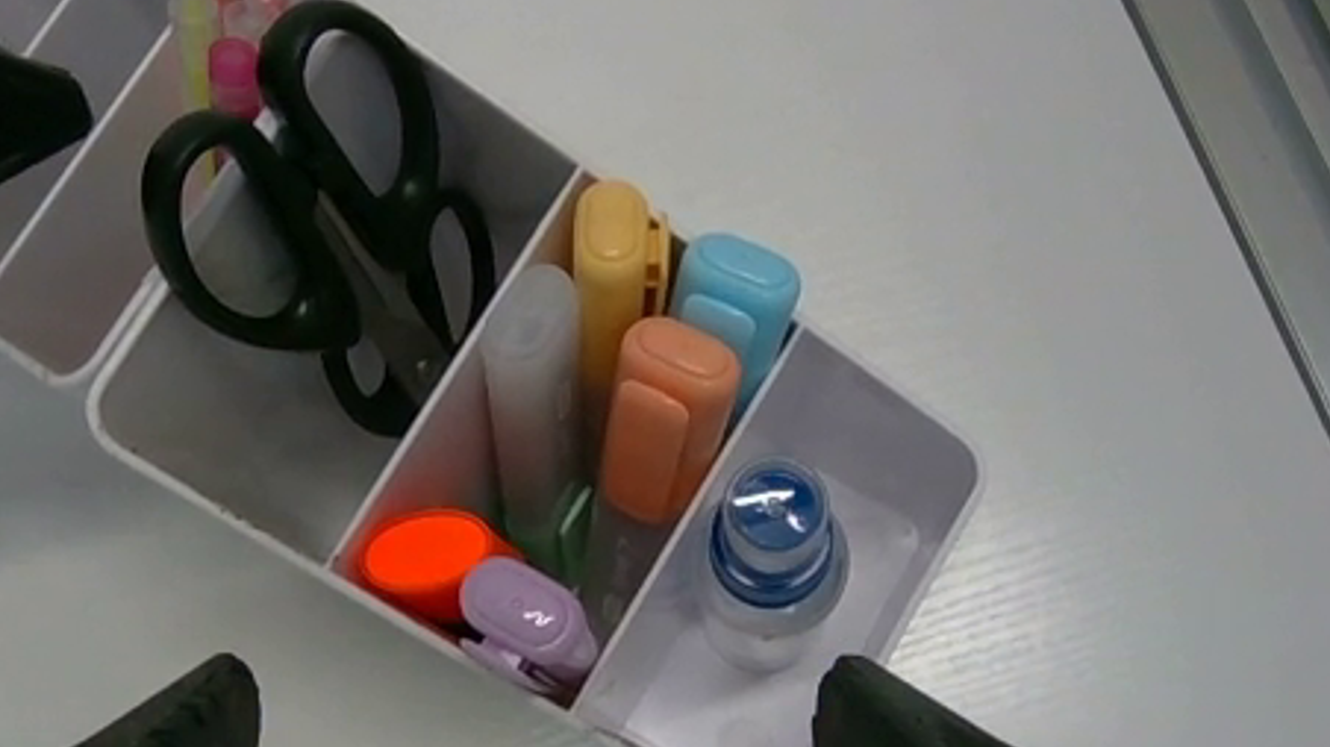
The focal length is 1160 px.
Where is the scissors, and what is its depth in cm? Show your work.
Position in the image: (354, 242)
Edge pixels: (245, 340), (422, 69)
Span in the image = √((422 − 245)² + (340 − 69)²) = 324 px
Actual span ≈ 6.1 cm
Distance = focal length × actual span / span in the image = 1160 × 6.1 / 324 = 21.8 cm
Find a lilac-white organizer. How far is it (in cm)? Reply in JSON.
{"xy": [236, 427], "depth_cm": 24.0}
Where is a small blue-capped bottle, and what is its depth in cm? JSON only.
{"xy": [775, 580], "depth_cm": 20.0}
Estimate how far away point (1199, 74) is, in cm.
33.1
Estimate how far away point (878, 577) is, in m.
0.301
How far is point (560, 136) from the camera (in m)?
0.350
